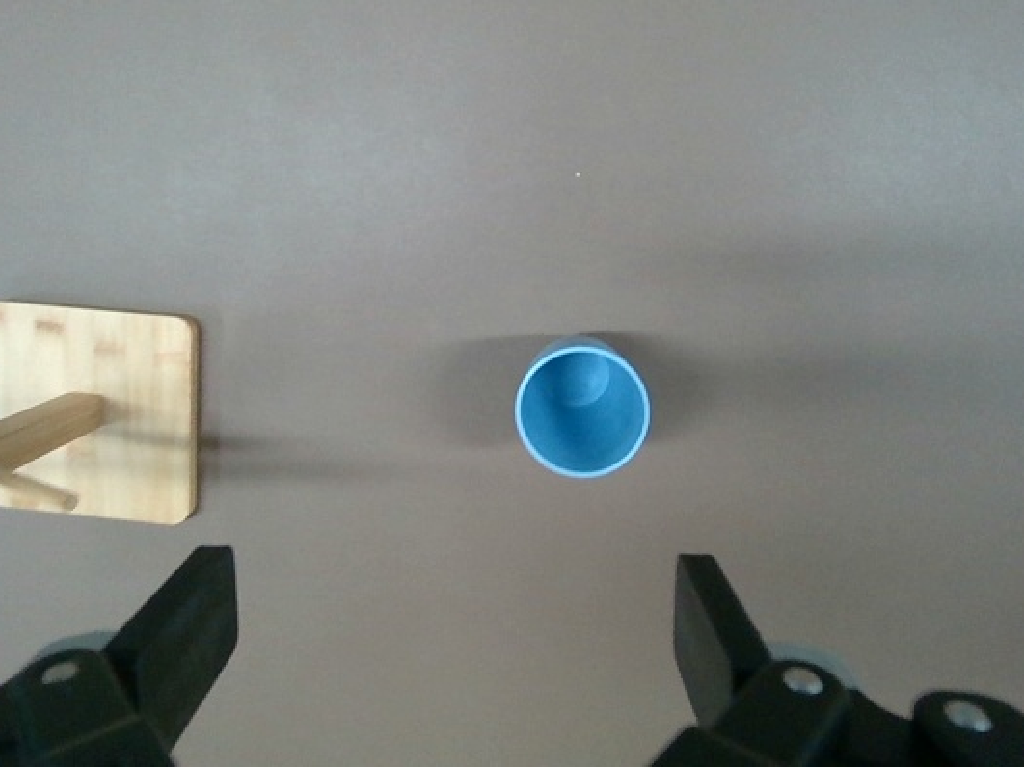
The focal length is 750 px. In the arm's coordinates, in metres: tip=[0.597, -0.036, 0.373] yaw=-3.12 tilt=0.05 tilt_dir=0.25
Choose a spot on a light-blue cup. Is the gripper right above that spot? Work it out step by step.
Light-blue cup: pixel (581, 401)
Where the gripper would land: (517, 345)
Offset right in the picture ≈ 0.046 m
Offset up in the picture ≈ -0.042 m
Picture right, in the arm's axes = (cos(yaw), sin(yaw)) = (cos(-3.12), sin(-3.12)) = (-1.000, -0.022)
Picture up, in the arm's axes = (-sin(yaw), cos(yaw)) = (0.022, -1.000)
Move = offset right × picture right + offset up × picture up = 0.046 × (-1.000, -0.022) + (-0.042) × (0.022, -1.000) = (-0.047, 0.041) m
Target = tip + move = (0.597, -0.036) + (-0.047, 0.041) = (0.550, 0.005) m
Distance to move = √((-0.047)² + 0.041²) = 0.062 m
Lined up (within 0.02 m)? 0.062 ≥ 0.02, so no
